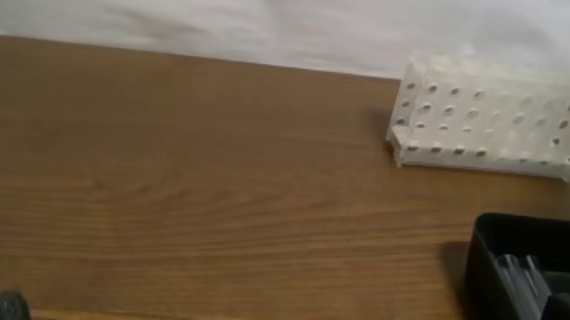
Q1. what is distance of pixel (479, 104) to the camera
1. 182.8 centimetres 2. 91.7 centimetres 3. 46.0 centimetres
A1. 3

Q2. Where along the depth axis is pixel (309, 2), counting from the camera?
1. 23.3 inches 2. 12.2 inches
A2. 1

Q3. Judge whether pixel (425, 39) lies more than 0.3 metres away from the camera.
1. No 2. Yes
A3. 2

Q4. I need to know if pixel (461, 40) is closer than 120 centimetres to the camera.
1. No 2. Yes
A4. 2

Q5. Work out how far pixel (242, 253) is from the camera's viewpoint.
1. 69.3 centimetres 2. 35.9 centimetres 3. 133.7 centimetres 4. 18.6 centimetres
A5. 2

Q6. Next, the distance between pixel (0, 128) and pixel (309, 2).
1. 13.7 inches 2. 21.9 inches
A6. 1

